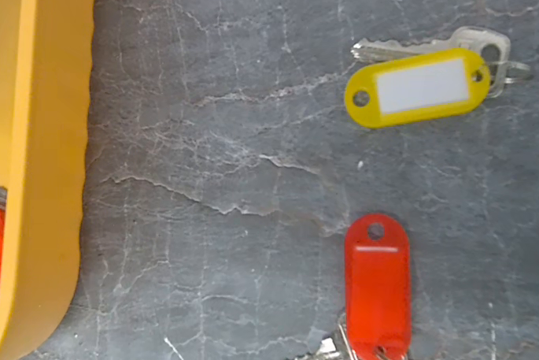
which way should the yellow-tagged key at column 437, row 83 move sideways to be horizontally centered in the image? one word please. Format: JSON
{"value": "left"}

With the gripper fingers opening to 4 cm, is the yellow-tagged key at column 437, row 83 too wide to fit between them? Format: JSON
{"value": false}

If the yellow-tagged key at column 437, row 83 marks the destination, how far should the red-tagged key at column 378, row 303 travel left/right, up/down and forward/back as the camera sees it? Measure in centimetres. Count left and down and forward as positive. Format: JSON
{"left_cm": -2.2, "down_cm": -7.3, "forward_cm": 0.3}

